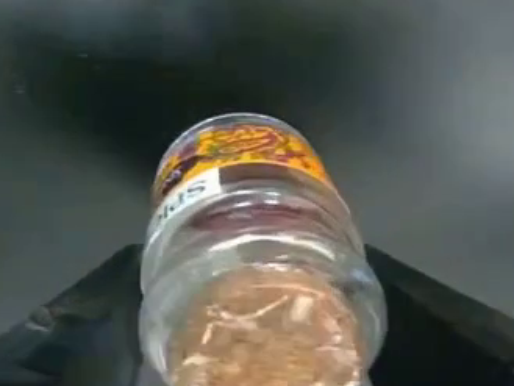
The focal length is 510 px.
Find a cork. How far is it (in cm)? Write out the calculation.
Position in the image: (266, 353)
Edges: (171, 348), (361, 348)
Span in pixels = 361 - 171 = 190 px
Physical span ≈ 2.8 cm
Depth = focal length · physical span / span in pixels = 510 · 2.8 / 190 = 7.5 cm
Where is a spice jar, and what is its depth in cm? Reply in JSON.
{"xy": [263, 311], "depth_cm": 7.2}
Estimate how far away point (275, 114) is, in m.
0.125
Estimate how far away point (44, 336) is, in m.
0.067
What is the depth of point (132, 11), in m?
0.114
